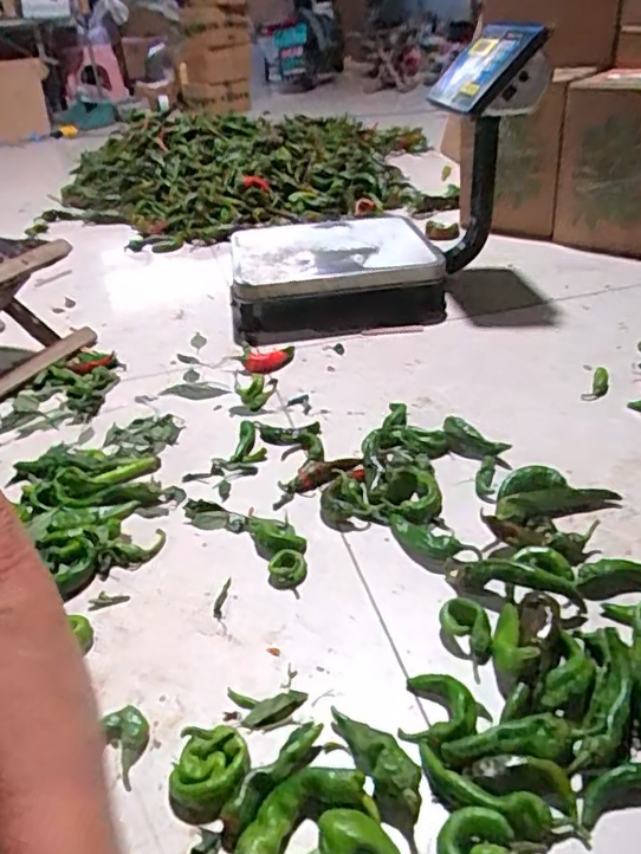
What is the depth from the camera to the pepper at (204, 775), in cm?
46.2
